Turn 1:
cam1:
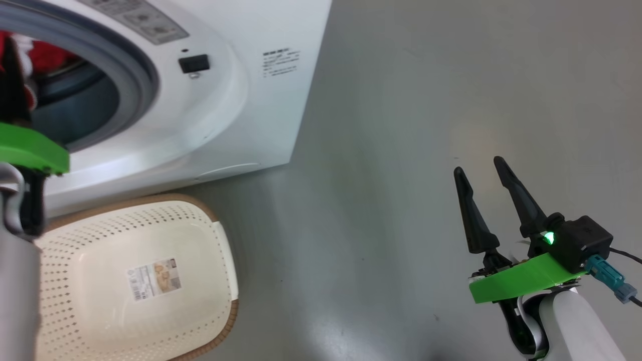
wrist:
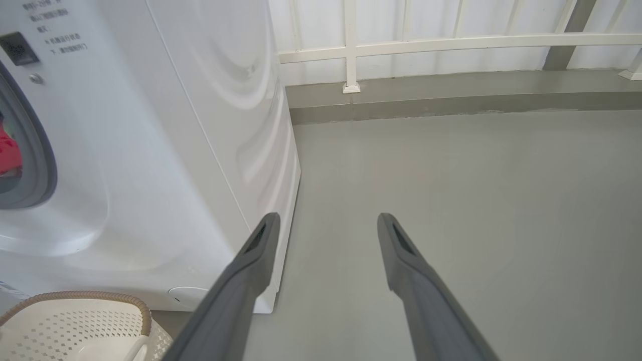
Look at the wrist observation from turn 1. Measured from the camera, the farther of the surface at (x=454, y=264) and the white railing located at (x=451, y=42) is the white railing located at (x=451, y=42).
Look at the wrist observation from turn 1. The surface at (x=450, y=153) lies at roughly 75.6 cm from the camera.
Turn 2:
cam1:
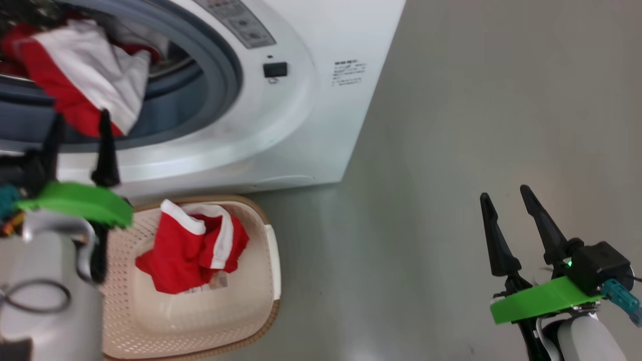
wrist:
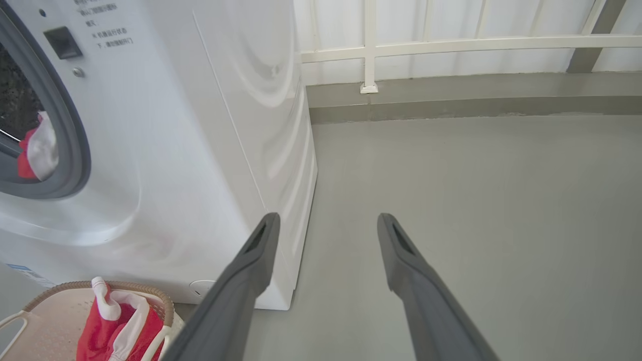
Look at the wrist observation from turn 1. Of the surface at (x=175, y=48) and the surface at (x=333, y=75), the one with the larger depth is the surface at (x=333, y=75).
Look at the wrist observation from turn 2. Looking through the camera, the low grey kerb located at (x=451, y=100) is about 87.7 cm away.
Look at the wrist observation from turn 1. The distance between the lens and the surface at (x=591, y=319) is 38.2 cm.
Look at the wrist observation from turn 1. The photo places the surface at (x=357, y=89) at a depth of 97.0 cm.
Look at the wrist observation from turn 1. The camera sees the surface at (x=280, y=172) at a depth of 52.6 cm.
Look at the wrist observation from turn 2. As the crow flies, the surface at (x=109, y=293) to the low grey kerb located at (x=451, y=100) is 105.5 cm.
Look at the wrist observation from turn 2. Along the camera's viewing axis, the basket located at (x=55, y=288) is 40.4 cm out.
